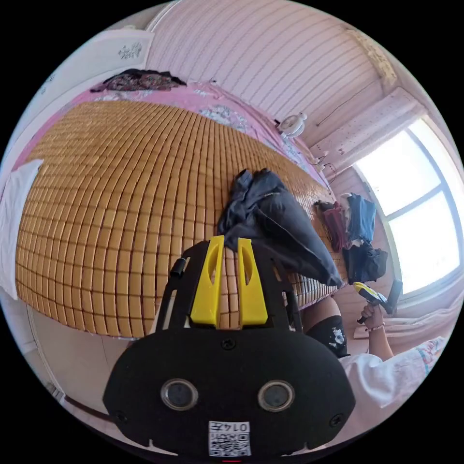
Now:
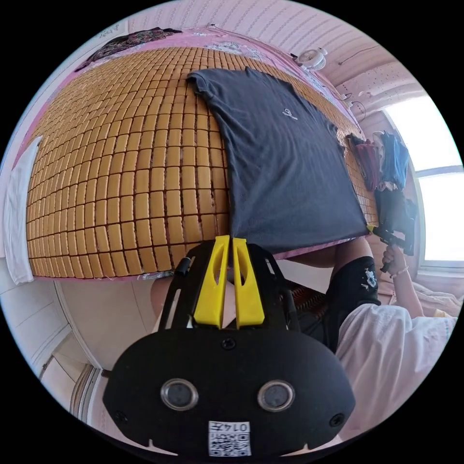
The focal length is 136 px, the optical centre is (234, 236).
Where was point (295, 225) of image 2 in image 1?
hidden
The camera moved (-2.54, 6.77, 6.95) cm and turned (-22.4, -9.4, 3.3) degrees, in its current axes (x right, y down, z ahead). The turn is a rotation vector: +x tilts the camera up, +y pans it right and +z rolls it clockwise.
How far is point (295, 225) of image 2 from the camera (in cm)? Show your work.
In image 1: hidden, so can't triangulate
Depth ~ 32.0 cm
